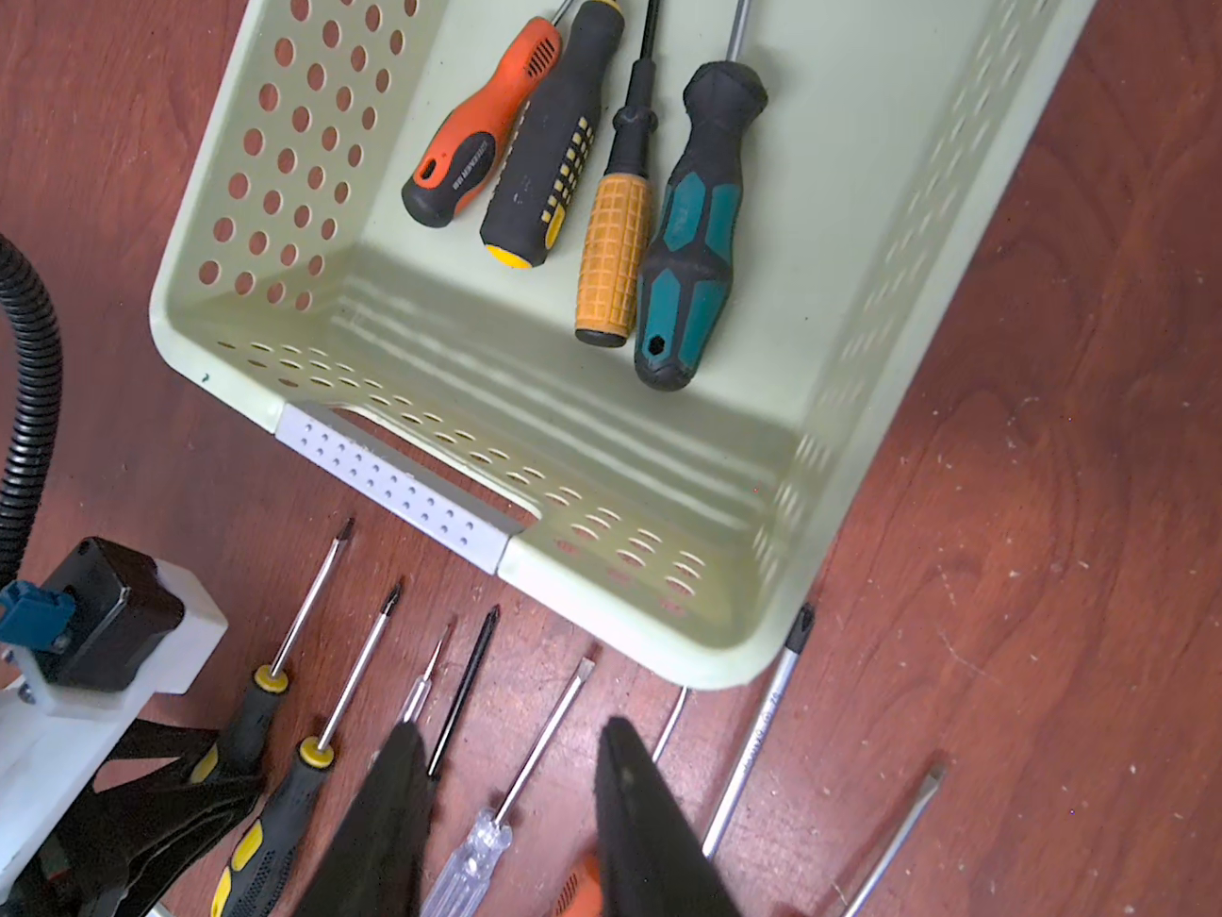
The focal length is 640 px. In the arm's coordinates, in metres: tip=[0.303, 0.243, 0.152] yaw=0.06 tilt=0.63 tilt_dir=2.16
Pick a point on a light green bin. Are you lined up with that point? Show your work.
Light green bin: pixel (621, 548)
Going straight down, the gripper lands at: (612, 649)
Offset right in the picture ≈ -0.005 m
Offset up in the picture ≈ 0.017 m
Picture right, in the arm's axes = (cos(yaw), sin(yaw)) = (cos(0.06), sin(0.06)) = (0.998, 0.060)
Picture up, in the arm's axes = (-sin(yaw), cos(yaw)) = (-0.060, 0.998)
Move = offset right × picture right + offset up × picture up = -0.005 × (0.998, 0.060) + 0.017 × (-0.060, 0.998) = (-0.006, 0.017) m
Target = tip + move = (0.303, 0.243) + (-0.006, 0.017) = (0.297, 0.260) m
Distance to move = √((-0.006)² + 0.017²) = 0.018 m
Lined up (within 0.02 m)? 0.018 < 0.02, so yes
